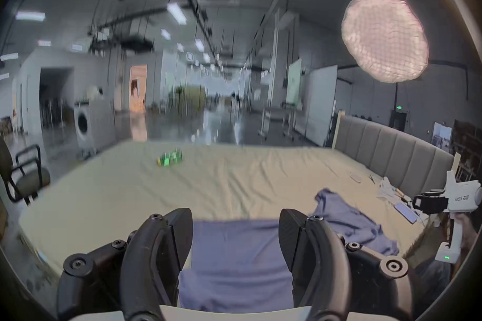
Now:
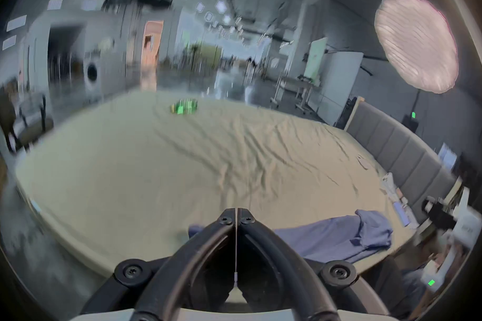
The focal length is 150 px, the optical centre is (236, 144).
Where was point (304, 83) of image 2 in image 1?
[287, 109]
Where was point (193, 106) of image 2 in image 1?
[178, 156]
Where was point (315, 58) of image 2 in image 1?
[293, 82]
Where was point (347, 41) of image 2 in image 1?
[322, 56]
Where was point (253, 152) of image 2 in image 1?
[237, 196]
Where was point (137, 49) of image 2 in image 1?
[125, 95]
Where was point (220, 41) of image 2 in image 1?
[203, 80]
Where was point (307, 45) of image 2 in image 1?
[284, 71]
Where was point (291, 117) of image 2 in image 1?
[276, 150]
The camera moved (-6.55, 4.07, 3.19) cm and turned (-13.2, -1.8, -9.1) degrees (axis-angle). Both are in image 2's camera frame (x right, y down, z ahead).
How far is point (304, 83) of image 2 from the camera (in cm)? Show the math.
In image 1: (287, 109)
Lens distortion: too large to triangulate
Estimated depth ≈ 311.7 cm
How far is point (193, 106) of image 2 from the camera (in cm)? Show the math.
In image 1: (178, 156)
Lens distortion: small
With the camera's turn undone = (178, 156) rotated by (13.2, 1.8, 9.1) degrees = (184, 112)
Disparity in x = 184 - 193 = -9 px, too small to triangulate
Estimated depth ≈ 82.0 cm
